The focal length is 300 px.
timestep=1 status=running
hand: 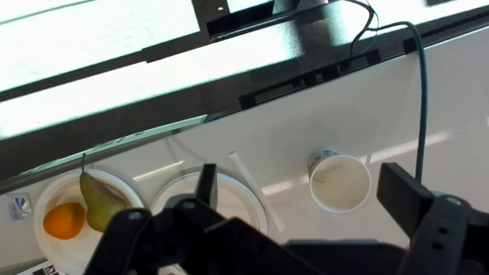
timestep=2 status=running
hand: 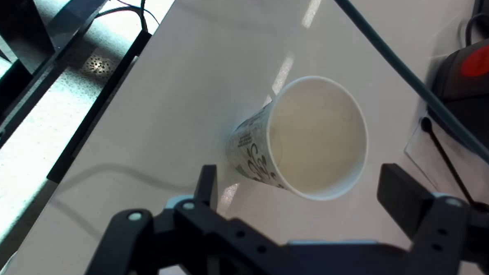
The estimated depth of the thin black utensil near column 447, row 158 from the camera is 17.2 in.
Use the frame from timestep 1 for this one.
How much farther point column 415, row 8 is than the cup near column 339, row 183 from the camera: 31.2 in.
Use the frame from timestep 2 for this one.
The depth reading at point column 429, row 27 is 18.1 in.
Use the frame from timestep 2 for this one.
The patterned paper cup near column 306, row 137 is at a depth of 10.9 in.
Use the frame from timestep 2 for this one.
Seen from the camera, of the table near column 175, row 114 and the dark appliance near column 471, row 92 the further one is the dark appliance.
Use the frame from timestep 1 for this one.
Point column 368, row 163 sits 21.5 in from the camera.
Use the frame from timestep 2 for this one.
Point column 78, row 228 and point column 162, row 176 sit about 3.1 in from each other.
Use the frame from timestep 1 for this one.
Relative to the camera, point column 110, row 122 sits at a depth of 58.8 in.
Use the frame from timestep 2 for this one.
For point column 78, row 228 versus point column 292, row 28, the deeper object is point column 292, row 28.
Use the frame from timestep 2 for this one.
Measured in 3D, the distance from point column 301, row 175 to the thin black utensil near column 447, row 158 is 11.6 in.
